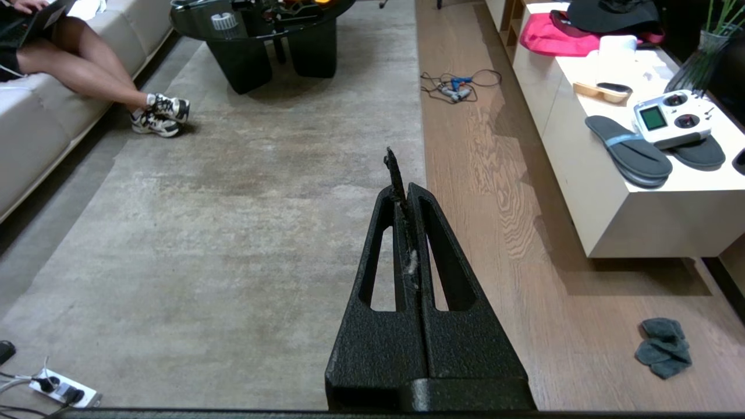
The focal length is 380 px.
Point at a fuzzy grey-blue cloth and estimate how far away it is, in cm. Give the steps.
Pixel: (663, 354)
Endpoints: (637, 357), (684, 337)
Size in pixels = sqrt((684 - 637)^2 + (357 - 337)^2) = 51 px
Physical size: about 13.2 cm
Distance = focal length * physical size / size in pixels = 380 * 13.2 / 51 = 98.4 cm
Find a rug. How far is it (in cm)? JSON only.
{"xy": [179, 309], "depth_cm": 123.2}
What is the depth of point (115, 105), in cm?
205.0
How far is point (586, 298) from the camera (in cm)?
116.6
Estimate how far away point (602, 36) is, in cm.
136.6
